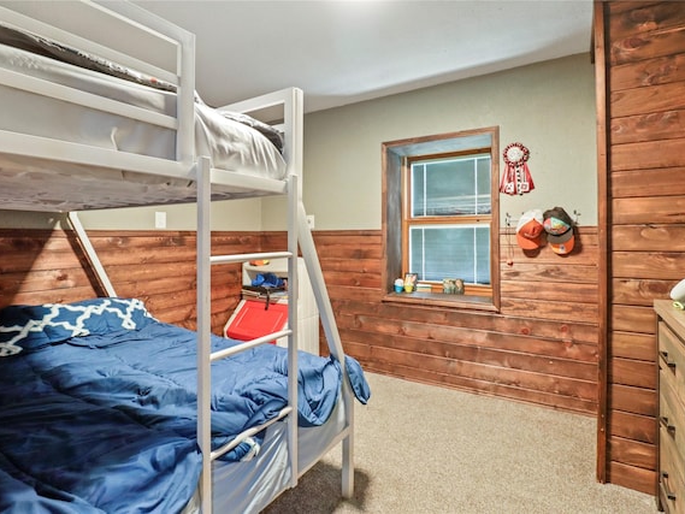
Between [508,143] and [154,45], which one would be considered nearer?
[154,45]

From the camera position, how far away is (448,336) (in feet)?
9.62

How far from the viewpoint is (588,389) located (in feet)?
8.16

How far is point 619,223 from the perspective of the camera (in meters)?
1.72

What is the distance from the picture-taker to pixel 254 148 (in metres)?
1.29

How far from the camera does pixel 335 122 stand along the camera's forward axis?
11.1ft

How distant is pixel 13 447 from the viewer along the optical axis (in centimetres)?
105

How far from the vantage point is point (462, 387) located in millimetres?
2885

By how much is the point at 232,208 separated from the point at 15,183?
241 cm

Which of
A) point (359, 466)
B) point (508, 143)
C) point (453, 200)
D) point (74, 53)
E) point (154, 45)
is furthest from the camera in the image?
point (453, 200)

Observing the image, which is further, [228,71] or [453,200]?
[453,200]

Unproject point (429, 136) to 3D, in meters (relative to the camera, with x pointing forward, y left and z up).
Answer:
(2.96, -0.66, 0.92)

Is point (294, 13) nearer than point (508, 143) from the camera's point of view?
Yes

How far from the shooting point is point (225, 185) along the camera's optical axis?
4.06 feet

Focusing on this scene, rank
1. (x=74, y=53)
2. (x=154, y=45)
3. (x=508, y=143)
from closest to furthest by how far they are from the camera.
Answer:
(x=74, y=53) < (x=154, y=45) < (x=508, y=143)

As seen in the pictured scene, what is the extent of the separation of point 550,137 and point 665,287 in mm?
1292

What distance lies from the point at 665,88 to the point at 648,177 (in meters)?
0.37

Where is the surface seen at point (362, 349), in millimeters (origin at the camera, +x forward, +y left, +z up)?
(3304, -173, -788)

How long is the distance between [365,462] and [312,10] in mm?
2319

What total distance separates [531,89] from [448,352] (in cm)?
193

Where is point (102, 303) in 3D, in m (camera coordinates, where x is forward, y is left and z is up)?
(2.37, 1.46, -0.29)

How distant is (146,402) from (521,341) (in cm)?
233

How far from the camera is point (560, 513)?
1.61 metres
